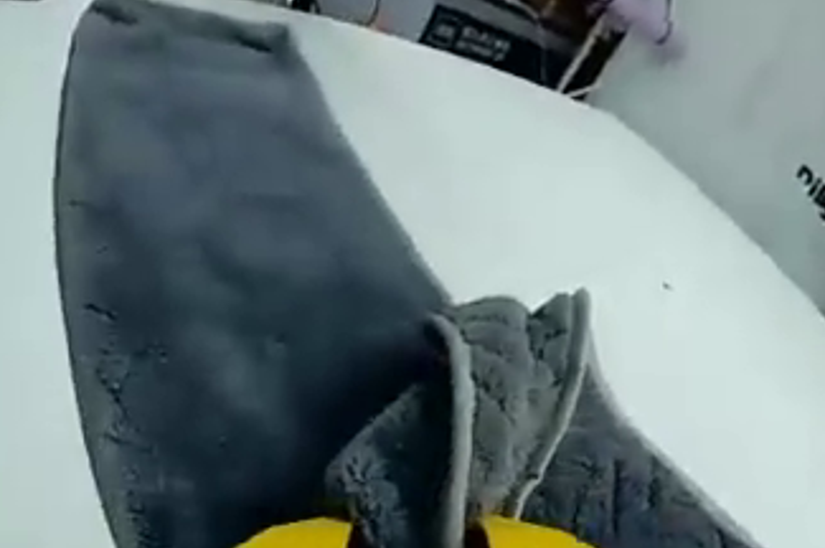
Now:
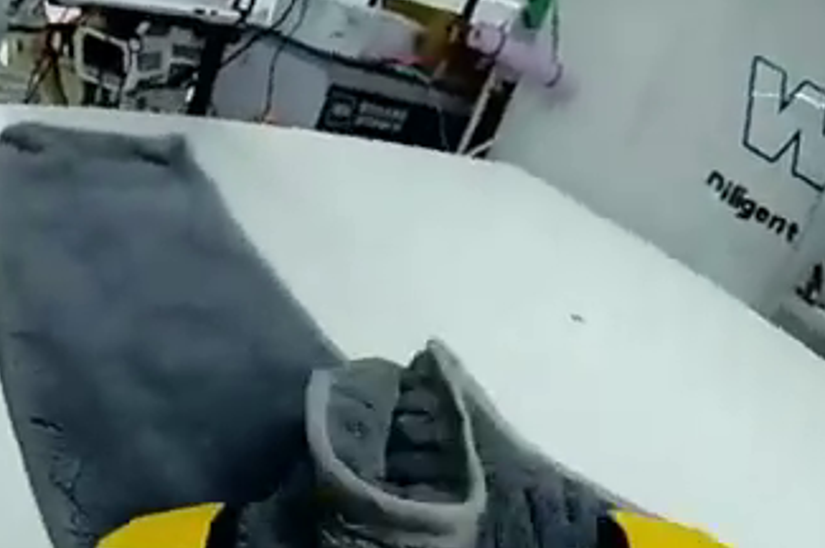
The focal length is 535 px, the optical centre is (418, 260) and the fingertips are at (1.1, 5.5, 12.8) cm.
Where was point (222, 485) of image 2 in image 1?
[291, 404]
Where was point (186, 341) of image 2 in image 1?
[267, 236]
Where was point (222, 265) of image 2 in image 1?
[316, 162]
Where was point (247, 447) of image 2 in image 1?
[328, 371]
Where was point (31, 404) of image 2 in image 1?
[87, 288]
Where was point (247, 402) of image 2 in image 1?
[328, 314]
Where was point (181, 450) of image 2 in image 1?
[246, 354]
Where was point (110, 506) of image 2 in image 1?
[158, 413]
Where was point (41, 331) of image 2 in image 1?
[110, 204]
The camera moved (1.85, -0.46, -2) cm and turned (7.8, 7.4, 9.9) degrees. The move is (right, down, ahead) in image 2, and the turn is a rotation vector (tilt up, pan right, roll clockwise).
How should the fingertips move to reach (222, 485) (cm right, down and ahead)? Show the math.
Match in image 1: (291, 404)
Lens distortion: too large to triangulate
Depth by eye ≈ 16.3 cm
Right of the camera ≈ -6.7 cm
Down from the camera ≈ 7.7 cm
From the fingertips = (right, down, depth) - fingertips = (-6.7, 7.7, 16.3) - (1.1, 5.5, 12.8) = (-7.8, 2.2, 3.5) cm
If I closed now, would that point be between the fingertips? no
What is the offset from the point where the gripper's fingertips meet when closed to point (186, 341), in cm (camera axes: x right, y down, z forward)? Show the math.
Match in image 1: (267, 236)
Lens distortion: too large to triangulate
Depth by eye ≈ 22.2 cm
Right of the camera ≈ -10.4 cm
Down from the camera ≈ 3.6 cm
From the fingertips = (right, down, depth) - fingertips = (-10.4, 3.6, 22.2) - (1.1, 5.5, 12.8) = (-11.5, -1.9, 9.4) cm
If I closed now, would that point be between the fingertips? no
